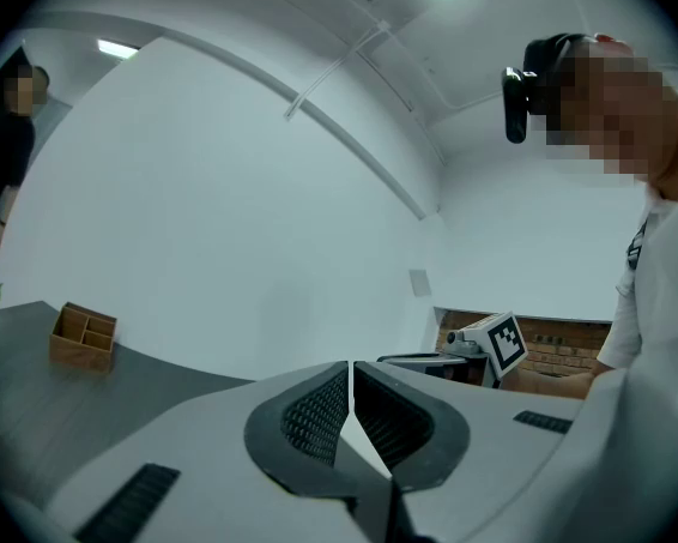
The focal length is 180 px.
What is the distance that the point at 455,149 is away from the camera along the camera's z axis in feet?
4.993

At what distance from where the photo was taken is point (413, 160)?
1.332 metres

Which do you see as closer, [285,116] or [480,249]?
[285,116]

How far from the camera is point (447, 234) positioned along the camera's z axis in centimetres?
139.0

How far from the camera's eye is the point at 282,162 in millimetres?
782

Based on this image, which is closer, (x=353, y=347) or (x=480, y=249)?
(x=353, y=347)

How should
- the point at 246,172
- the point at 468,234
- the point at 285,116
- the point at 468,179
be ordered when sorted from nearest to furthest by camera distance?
the point at 246,172, the point at 285,116, the point at 468,234, the point at 468,179

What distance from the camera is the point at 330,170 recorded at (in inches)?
36.72

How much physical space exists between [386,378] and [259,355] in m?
0.809

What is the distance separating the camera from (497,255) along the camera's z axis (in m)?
1.026

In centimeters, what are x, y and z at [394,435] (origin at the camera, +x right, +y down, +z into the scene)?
(2.6, 8.0, 6.8)

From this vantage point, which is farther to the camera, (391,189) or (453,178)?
(453,178)

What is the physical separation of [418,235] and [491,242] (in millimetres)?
573

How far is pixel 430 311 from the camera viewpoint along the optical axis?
1.252 m

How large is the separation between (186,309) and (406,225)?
141.3 cm

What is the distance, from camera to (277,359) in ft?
2.531

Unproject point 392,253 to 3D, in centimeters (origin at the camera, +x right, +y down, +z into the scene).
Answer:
(36.6, -12.5, 121.7)

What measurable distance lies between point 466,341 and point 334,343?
823mm

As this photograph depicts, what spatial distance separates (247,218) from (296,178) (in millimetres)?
317

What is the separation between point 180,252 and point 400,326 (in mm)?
1356

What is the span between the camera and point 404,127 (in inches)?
50.39

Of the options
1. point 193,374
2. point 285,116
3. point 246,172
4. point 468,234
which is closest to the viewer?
point 193,374

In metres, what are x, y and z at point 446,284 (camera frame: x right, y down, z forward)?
(0.815, 0.100, 1.256)
